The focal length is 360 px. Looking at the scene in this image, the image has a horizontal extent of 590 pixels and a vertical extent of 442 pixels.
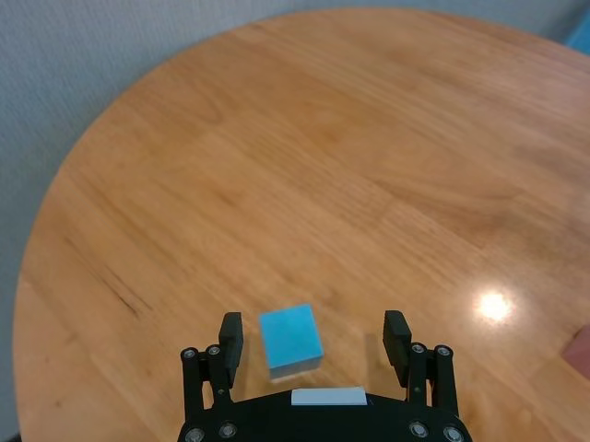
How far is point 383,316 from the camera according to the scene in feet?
0.767

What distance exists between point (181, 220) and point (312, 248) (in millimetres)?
100

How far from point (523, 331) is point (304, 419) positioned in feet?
0.639

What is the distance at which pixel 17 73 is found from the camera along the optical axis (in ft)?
1.063

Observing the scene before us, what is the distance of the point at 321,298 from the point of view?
0.240 m

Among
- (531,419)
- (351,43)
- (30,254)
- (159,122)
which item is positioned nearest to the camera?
(531,419)

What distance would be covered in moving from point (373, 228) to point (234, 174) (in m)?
0.120

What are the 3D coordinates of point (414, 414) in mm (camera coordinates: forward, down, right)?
(100, 53, 35)

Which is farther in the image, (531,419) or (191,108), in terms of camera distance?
(191,108)

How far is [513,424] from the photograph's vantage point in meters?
0.201

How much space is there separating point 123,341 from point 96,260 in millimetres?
65

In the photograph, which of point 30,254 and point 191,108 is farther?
point 191,108

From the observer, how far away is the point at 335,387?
210 mm

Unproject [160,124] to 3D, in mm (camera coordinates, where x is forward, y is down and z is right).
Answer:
(329, -91, -119)

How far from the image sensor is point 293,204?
281 millimetres

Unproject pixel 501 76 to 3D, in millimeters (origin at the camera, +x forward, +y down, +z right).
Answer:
(373, -154, 220)

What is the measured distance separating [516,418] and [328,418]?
0.165m

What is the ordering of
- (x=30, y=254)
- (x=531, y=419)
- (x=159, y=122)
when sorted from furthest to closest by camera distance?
(x=159, y=122)
(x=30, y=254)
(x=531, y=419)

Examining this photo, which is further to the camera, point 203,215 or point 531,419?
point 203,215

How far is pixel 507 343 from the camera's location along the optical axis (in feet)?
0.739

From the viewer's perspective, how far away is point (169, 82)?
1.186ft

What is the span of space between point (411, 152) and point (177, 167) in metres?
0.200

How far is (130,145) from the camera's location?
314 millimetres
